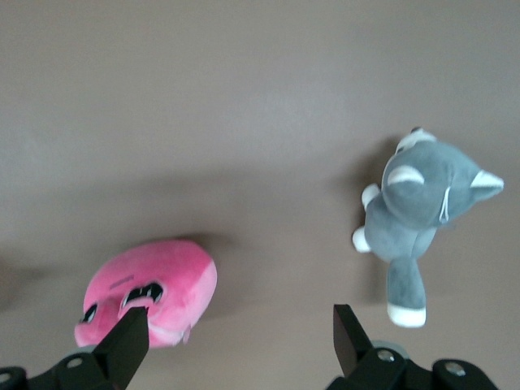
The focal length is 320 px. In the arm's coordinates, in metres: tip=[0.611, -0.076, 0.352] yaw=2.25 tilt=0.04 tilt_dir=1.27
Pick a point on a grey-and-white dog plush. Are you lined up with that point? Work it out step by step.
Grey-and-white dog plush: pixel (432, 183)
Spot straight below the gripper: (248, 200)
Offset right in the image ~ 0.221 m
Offset up in the image ~ 0.041 m
Image right, in the arm's axes = (cos(yaw), sin(yaw)) = (cos(2.25), sin(2.25)) = (-0.628, 0.778)
Image up, in the arm's axes = (-sin(yaw), cos(yaw)) = (-0.778, -0.628)
Move = offset right * image right + offset up * image up = 0.221 * (-0.628, 0.778) + 0.041 * (-0.778, -0.628) = (-0.171, 0.146) m
Goal = tip + move = (0.611, -0.076) + (-0.171, 0.146) = (0.440, 0.070) m
Length of the move = sqrt((-0.171)**2 + 0.146**2) = 0.225 m
Lined up (within 0.02 m)? 0.225 >= 0.02, so no
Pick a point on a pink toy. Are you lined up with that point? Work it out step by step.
Pink toy: pixel (166, 276)
Spot straight below the gripper: (248, 200)
Offset right in the image ~ -0.102 m
Offset up in the image ~ -0.074 m
Image right, in the arm's axes = (cos(yaw), sin(yaw)) = (cos(2.25), sin(2.25)) = (-0.628, 0.778)
Image up, in the arm's axes = (-sin(yaw), cos(yaw)) = (-0.778, -0.628)
Move = offset right * image right + offset up * image up = -0.102 * (-0.628, 0.778) + (-0.074) * (-0.778, -0.628) = (0.122, -0.033) m
Goal = tip + move = (0.611, -0.076) + (0.122, -0.033) = (0.733, -0.109) m
Length of the move = sqrt(0.122**2 + (-0.033)**2) = 0.126 m
Lined up (within 0.02 m)? 0.126 >= 0.02, so no
